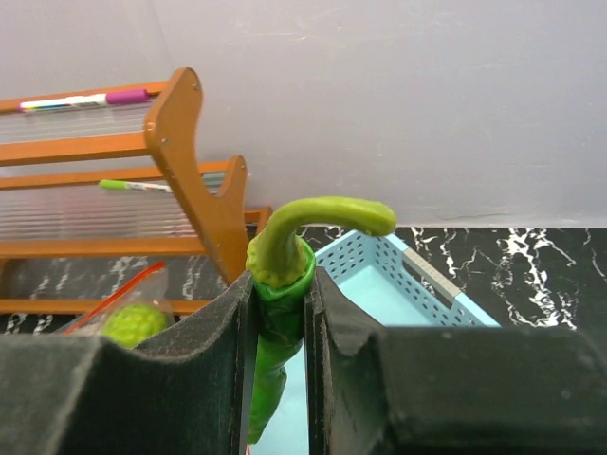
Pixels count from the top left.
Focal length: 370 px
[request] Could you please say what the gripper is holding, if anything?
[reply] It is holding a long green vegetable-like object with a curved stem.
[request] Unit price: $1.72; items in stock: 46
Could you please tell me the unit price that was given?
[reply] $1.72
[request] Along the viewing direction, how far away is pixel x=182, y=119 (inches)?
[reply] 12.7 inches
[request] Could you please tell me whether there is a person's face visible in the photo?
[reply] No, there isn't.
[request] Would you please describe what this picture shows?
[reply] A dark gripper holds a long green vegetable-like object with a curved stem above a light blue basket, beside an orange-brown wooden rack with markers on it, on a black marbled surface against a pale wall.
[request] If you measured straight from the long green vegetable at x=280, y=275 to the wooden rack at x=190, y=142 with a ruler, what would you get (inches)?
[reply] 10.0 inches
